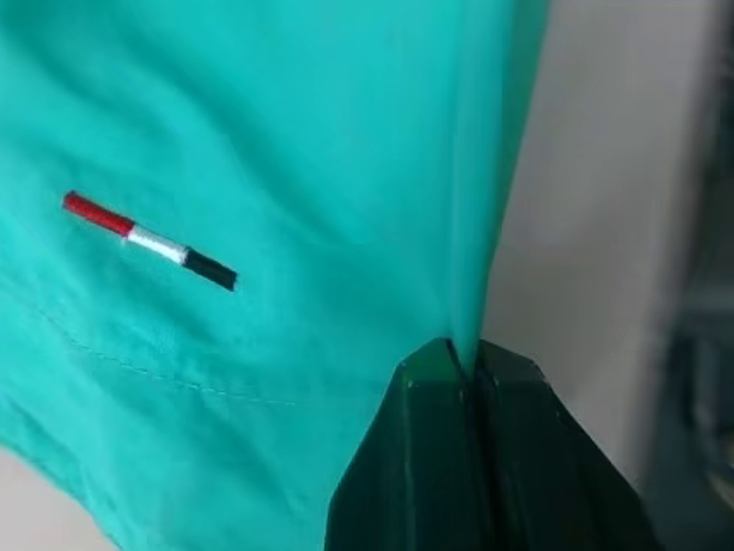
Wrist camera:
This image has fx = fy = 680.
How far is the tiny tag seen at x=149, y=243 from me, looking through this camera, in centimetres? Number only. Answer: 13.0
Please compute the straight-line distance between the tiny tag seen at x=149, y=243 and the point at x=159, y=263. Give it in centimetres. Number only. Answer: 0.4
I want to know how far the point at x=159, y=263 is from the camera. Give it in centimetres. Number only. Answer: 13.0
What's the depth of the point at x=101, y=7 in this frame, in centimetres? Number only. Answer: 13.2
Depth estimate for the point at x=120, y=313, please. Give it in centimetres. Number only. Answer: 13.0
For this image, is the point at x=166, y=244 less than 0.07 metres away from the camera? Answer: no
